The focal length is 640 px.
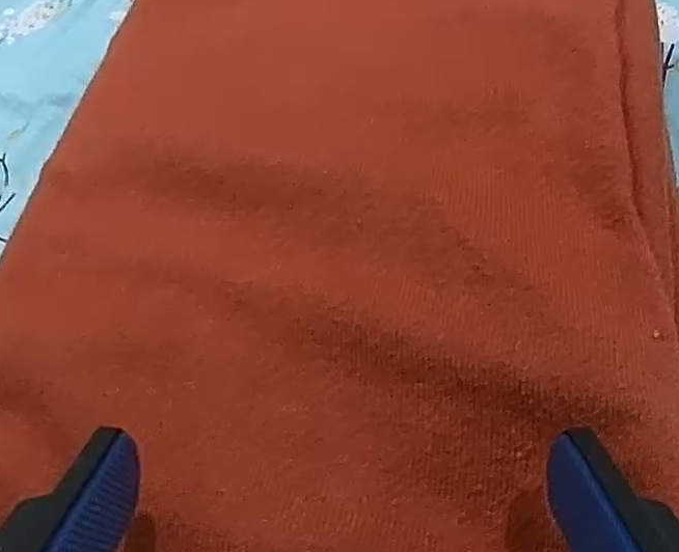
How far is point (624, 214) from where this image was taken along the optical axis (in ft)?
0.51

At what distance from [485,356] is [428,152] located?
6.7 centimetres

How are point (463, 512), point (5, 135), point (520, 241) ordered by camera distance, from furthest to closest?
point (5, 135) > point (520, 241) > point (463, 512)

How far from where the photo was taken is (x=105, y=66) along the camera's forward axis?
0.26 metres

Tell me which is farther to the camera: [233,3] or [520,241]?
[233,3]

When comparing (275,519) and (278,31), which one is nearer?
(275,519)

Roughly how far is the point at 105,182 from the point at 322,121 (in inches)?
3.09

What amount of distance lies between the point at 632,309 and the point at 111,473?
117mm

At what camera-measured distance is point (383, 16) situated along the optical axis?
0.748 feet

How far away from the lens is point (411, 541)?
0.13 meters

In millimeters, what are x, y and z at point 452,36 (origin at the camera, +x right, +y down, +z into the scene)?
(39, -83, 210)

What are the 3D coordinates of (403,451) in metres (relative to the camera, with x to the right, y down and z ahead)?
(0.014, 0.040, 0.141)

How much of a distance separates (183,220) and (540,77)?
0.391ft

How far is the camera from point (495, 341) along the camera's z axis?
142 millimetres

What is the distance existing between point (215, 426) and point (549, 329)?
0.08 meters

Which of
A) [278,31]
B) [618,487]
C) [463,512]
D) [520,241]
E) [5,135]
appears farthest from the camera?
[5,135]

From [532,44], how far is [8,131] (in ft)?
0.90

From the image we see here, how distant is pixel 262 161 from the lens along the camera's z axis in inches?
7.54

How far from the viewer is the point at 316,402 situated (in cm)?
15.1

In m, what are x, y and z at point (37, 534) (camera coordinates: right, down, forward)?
(-0.043, 0.037, 0.079)

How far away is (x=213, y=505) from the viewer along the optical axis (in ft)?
0.47

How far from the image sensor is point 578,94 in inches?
6.99
